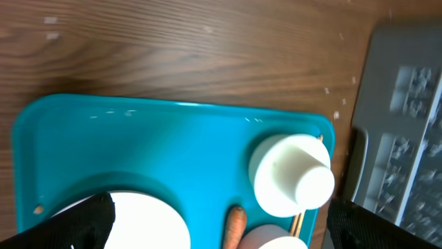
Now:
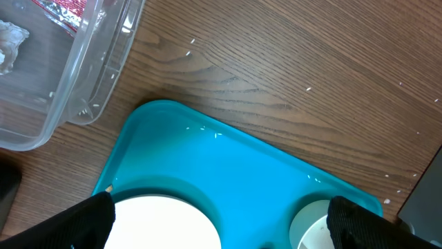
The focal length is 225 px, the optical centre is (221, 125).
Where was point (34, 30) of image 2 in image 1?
out of view
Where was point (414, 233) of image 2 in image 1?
[367, 135]
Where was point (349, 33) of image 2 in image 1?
out of view
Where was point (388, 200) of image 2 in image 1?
[337, 114]
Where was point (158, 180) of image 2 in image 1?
[90, 181]
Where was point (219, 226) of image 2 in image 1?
[178, 201]
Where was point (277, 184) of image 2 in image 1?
[218, 138]
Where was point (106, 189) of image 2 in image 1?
[35, 210]
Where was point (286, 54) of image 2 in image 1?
[167, 0]
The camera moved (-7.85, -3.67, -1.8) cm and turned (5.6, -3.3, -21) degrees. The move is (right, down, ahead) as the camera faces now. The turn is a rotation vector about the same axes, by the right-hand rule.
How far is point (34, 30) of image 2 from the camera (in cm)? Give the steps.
Match in image 1: out of view, so can't triangulate
Estimated depth ≈ 22.6 cm
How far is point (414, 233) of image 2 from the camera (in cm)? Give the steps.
Match in image 1: (367, 135)
Lens distortion: small
With the camera's turn undone = (367, 135) rotated by (-5.6, 3.3, 21) degrees = (371, 215)
Parallax in x = 371 − 414 = -43 px
Pixels from centre = 371 − 221 = 150 px
Depth = (focal length × move right − pixels from centre × move ahead) / parallax = (225 × (-7.85) − 150 × (-1.8)) / (-43) = (-1766.25 − (-270)) / (-43) = -1496.25 / (-43) = 34.8 cm
